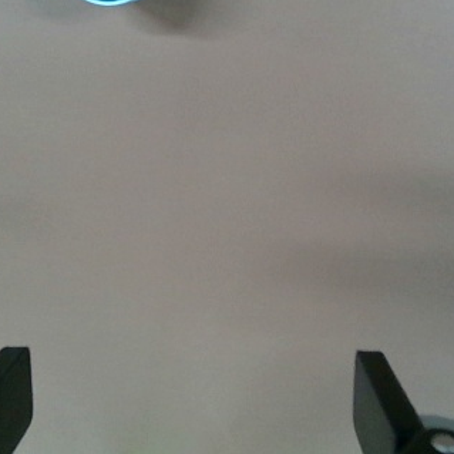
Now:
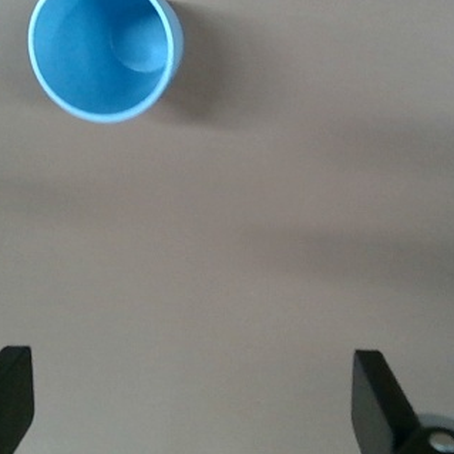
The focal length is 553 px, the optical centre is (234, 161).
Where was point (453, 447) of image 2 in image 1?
on the gripper
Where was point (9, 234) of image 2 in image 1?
[21, 129]
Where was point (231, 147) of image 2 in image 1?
[203, 51]
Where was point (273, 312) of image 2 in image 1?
[239, 192]
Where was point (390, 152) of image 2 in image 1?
[330, 55]
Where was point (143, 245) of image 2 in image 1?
[132, 136]
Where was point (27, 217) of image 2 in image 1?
[37, 113]
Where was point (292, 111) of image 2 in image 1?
[252, 22]
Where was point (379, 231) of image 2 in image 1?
[323, 121]
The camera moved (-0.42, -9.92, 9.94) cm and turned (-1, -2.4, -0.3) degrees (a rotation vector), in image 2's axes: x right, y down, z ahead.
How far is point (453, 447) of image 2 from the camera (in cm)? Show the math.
Same point in image 1: it moves with the camera, so can't triangulate
Depth: about 10.2 cm
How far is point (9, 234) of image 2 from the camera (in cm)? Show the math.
Same point in image 1: (21, 129)
Lens distortion: small
Without the rotation = (21, 129) rotated by (1, 2.4, 0.3) degrees = (47, 119)
Disparity in y = 119 - 234 = -115 px
Pixels from centre = 119 - 161 = -42 px
Depth = (focal length * move down - pixels from centre * move ahead) / disparity = (553 * (-9.92) - (-42) * 9.94) / (-115) = (-5485.76 - (-417.48)) / (-115) = -5068.28 / (-115) = 44.1 cm
